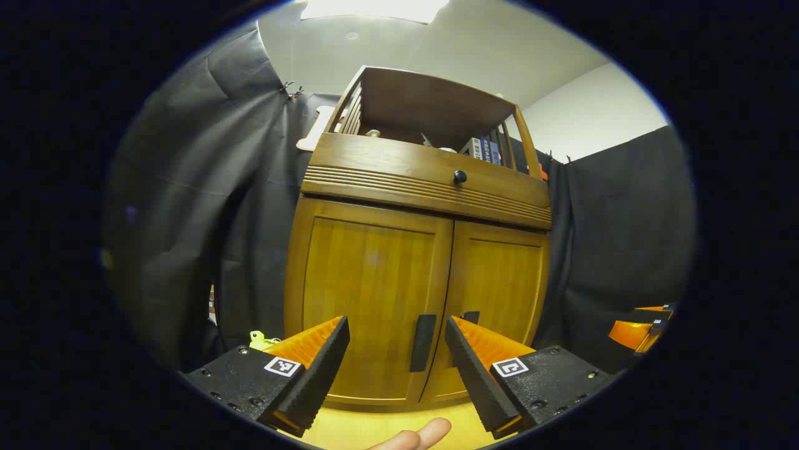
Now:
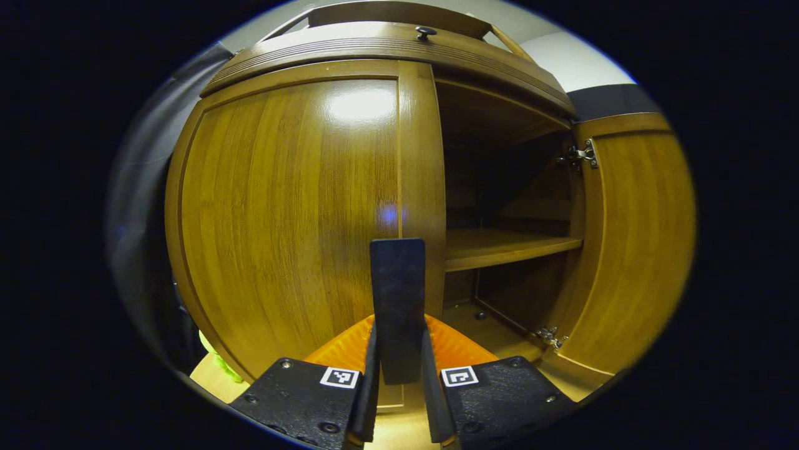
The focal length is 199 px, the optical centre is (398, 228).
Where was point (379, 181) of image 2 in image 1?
[422, 288]
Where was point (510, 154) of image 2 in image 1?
hidden
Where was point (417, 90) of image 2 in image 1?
[446, 241]
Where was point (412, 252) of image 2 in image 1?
[432, 319]
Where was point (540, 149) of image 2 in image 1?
hidden
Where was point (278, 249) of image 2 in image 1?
[372, 312]
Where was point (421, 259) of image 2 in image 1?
[435, 322]
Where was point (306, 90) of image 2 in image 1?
[391, 233]
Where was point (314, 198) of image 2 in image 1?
[394, 293]
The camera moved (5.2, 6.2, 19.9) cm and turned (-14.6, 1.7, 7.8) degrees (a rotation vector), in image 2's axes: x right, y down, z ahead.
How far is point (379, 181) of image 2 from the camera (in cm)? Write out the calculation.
Same point in image 1: (422, 288)
Lens distortion: too large to triangulate
Estimated depth ≈ 13.7 cm
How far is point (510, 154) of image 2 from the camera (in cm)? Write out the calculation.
Same point in image 1: hidden, so can't triangulate
Estimated depth ≈ 35.9 cm
